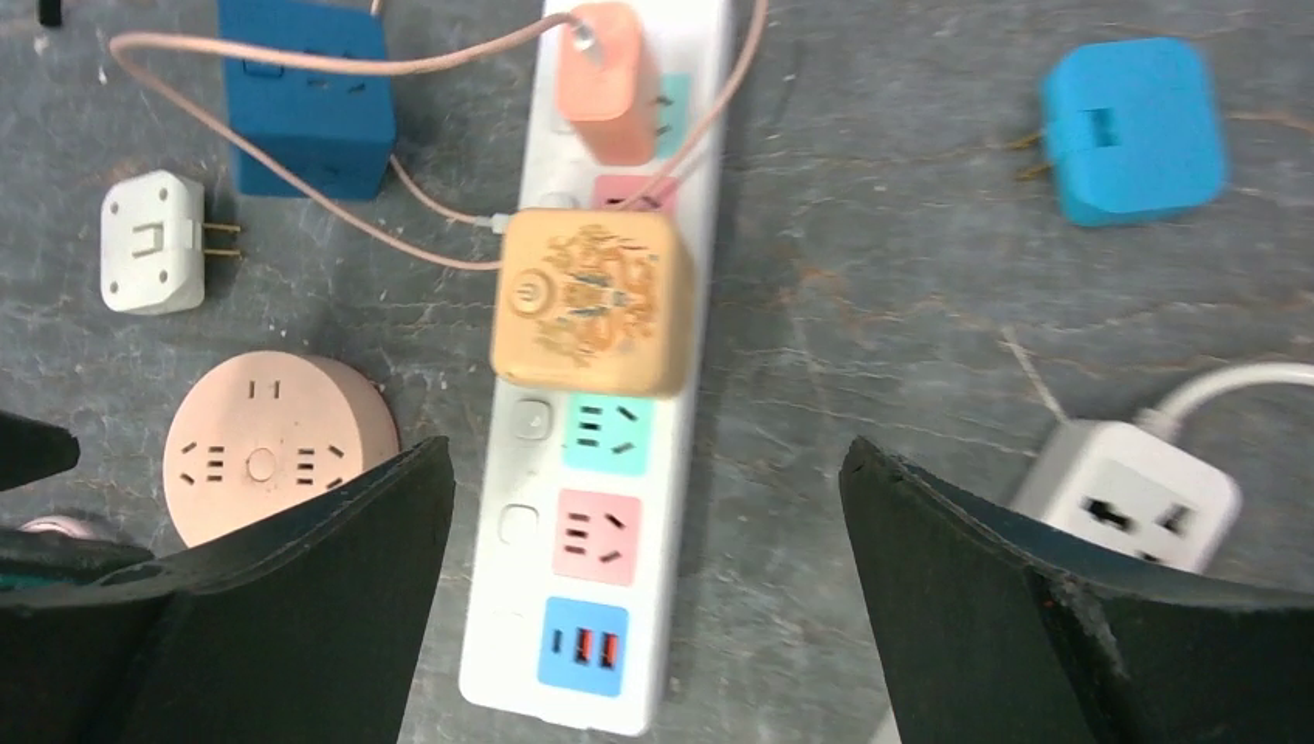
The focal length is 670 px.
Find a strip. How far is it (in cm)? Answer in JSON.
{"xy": [518, 622], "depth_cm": 26.1}
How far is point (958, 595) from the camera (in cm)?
9.2
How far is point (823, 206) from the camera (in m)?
0.282
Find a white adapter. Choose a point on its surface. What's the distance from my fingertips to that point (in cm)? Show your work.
Where the fingertips would meet: pixel (646, 450), depth ~ 15.0 cm
White adapter: pixel (154, 239), depth ~ 31.5 cm
Forward = object depth - fingertip depth = 31.5 - 15.0 = 16.5 cm
Right of the fingertips ~ -23.6 cm
Down from the fingertips ~ -8.1 cm
Straight-line distance = sqrt(forward**2 + right**2 + down**2) = sqrt(16.5**2 + (-23.6)**2 + (-8.1)**2) = 29.9 cm
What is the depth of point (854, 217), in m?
0.279
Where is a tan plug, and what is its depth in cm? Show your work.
Position in the image: (594, 303)
Opposite edges: (498, 294), (691, 306)
Size in the image = sqrt((691 - 498)**2 + (306 - 294)**2) = 193 px
Real size ~ 6.2 cm
Depth = focal length * real size / size in the image = 670 * 6.2 / 193 = 21.5 cm
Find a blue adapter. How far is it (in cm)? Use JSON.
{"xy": [301, 93], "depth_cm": 25.5}
